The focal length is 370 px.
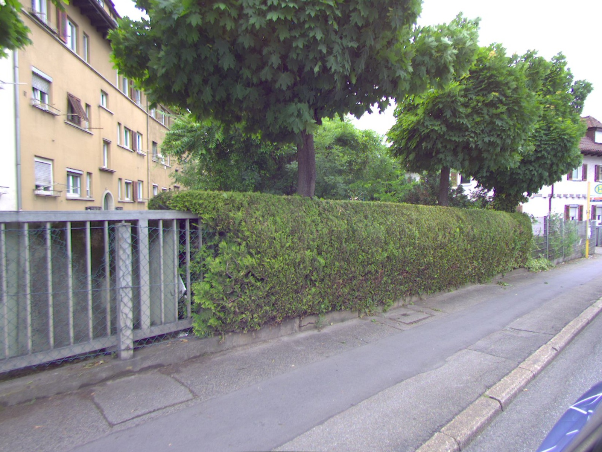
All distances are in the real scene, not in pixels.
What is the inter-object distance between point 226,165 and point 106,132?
9218 millimetres

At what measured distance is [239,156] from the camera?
40.7 ft

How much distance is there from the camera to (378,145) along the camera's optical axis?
12547 millimetres

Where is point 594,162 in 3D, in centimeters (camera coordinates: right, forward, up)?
(2130, 2821, 445)

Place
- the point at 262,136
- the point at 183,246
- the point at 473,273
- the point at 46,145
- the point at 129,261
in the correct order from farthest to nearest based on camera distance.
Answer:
the point at 46,145 → the point at 473,273 → the point at 262,136 → the point at 183,246 → the point at 129,261

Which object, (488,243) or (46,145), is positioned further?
(46,145)

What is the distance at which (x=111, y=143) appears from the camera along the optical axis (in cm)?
1881

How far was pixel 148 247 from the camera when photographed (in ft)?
10.7

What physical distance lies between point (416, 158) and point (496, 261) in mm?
3275

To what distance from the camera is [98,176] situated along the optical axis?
17363mm

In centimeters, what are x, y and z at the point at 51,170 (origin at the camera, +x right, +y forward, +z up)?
(-936, 1355, 201)

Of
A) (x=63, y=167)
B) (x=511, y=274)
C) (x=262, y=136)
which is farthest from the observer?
(x=63, y=167)

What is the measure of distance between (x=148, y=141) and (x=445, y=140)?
22412 millimetres

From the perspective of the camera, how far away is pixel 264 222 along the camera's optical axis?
3932 mm

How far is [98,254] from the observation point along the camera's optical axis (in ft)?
10.1

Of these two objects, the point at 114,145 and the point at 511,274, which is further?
the point at 114,145

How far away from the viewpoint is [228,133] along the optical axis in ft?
16.5

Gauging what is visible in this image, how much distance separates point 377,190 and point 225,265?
1020cm

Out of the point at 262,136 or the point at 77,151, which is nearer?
the point at 262,136

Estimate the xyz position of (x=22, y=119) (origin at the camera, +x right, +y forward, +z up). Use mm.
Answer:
(-9112, 11723, 3351)

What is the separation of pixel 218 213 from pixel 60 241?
53.1 inches

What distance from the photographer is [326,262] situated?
180 inches

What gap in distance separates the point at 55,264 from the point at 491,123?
7186mm
